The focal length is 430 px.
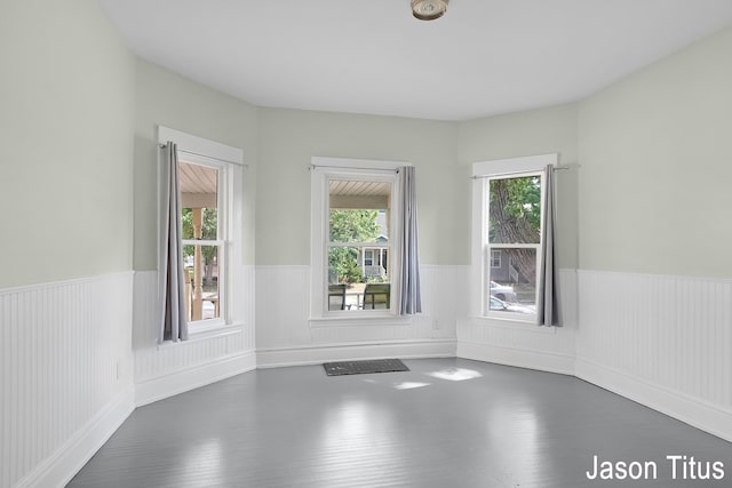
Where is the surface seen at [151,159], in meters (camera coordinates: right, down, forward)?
(-1.81, -0.71, 3.63)

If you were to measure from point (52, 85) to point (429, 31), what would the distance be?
238 cm

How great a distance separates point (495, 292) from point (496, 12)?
307 centimetres

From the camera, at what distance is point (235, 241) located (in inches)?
172

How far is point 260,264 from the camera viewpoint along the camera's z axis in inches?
183

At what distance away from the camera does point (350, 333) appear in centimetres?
493

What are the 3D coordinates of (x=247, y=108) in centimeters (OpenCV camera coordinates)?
(-125, -144, 455)

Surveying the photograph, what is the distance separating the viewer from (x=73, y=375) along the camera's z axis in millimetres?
2516

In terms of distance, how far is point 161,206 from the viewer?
11.8 ft

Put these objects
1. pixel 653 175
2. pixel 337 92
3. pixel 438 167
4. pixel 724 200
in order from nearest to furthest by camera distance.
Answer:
pixel 724 200, pixel 653 175, pixel 337 92, pixel 438 167

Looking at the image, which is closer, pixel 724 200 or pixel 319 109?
pixel 724 200

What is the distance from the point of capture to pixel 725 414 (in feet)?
9.68

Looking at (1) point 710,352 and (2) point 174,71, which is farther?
(2) point 174,71

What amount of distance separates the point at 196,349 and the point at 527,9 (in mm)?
3829

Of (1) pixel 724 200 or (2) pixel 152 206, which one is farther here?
(2) pixel 152 206

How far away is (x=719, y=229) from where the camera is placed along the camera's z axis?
3035mm

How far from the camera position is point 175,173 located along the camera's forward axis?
362 centimetres

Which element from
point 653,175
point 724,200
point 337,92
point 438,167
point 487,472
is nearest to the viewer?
point 487,472

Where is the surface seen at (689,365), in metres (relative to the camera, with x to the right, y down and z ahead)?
(2.44, 0.91, 3.24)

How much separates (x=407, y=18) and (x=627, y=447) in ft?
10.5

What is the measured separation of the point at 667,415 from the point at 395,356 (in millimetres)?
2608

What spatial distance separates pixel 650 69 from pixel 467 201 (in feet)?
7.03

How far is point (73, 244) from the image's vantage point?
252 centimetres
